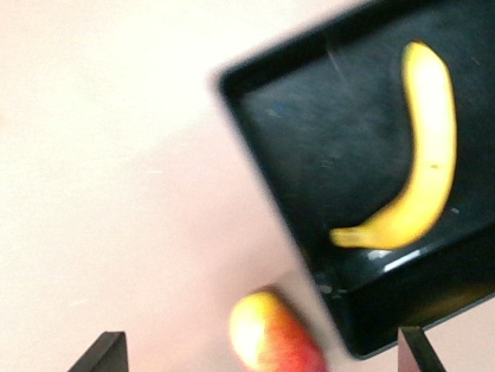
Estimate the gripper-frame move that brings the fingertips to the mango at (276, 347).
Left by 0.006 m, down by 0.115 m and forward by 0.223 m.
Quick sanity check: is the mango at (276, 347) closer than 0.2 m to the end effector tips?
No.
